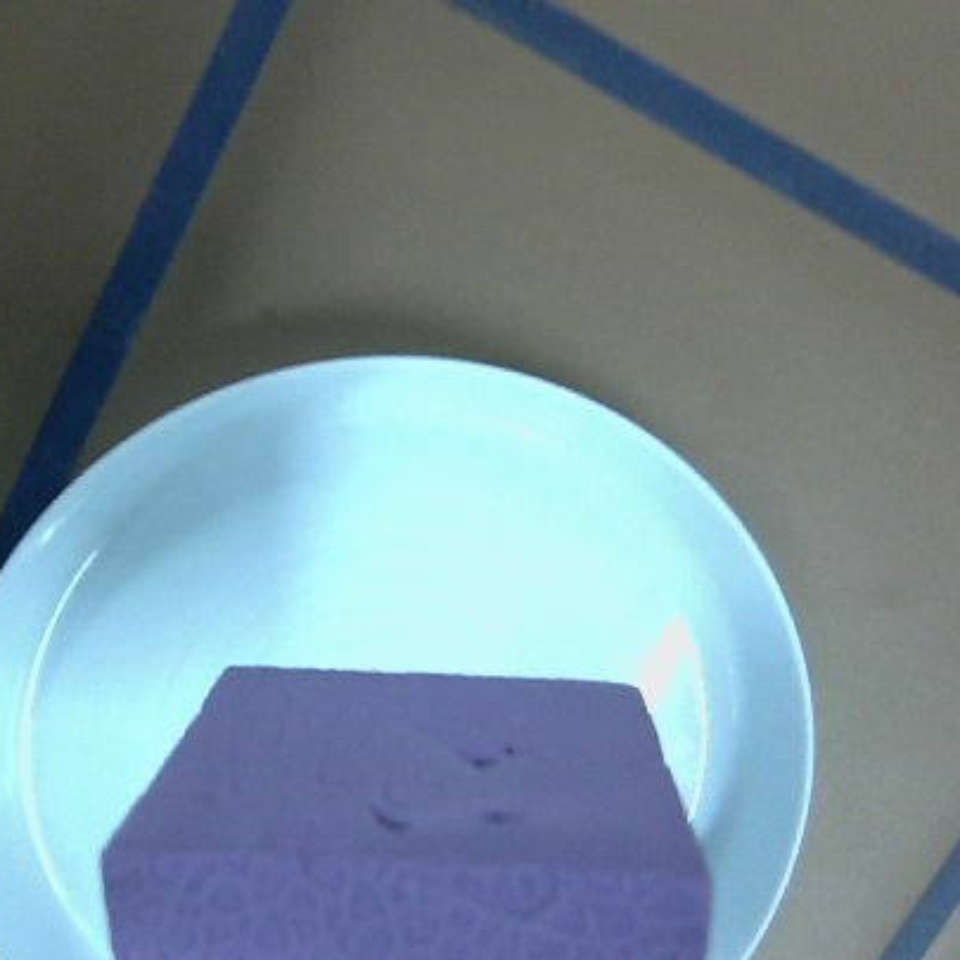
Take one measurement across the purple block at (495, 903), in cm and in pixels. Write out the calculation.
Actual size ≈ 6.1 cm
Endpoints: (107, 903), (707, 903)
Size in pixels = 707 − 107 = 600 px
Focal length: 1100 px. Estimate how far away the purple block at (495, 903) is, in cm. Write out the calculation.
Distance from the camera = focal length × actual size / size in pixels = 1100 × 6.1 / 600 = 11.2 cm
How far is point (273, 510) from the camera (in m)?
0.232
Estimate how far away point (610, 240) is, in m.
0.229
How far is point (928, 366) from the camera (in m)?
0.238
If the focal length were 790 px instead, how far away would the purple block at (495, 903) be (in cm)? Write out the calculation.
Distance from the camera = focal length × actual size / size in pixels = 790 × 6.1 / 600 = 8.0 cm
